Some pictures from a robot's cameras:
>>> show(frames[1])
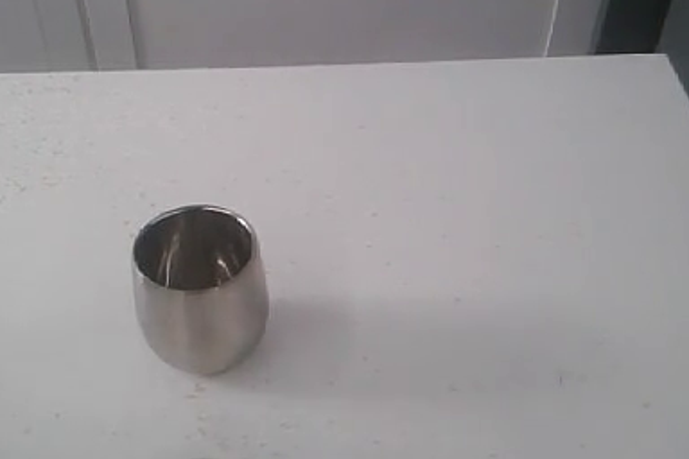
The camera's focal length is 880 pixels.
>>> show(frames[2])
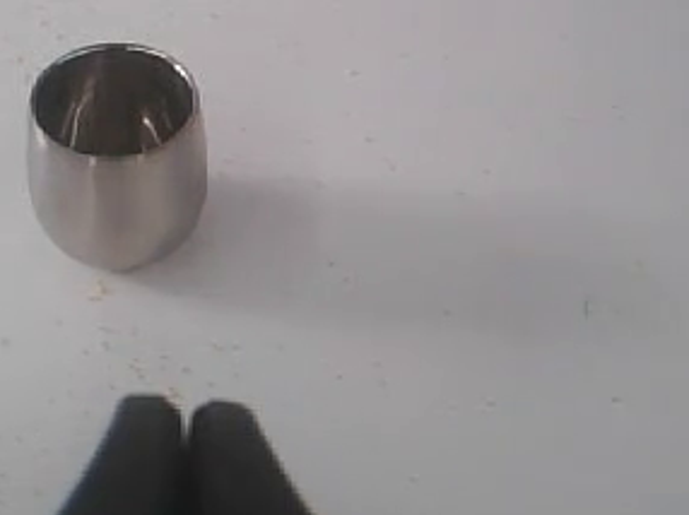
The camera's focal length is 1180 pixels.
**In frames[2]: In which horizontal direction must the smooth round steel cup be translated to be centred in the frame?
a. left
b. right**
b

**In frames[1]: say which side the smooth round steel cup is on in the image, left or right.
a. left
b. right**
a

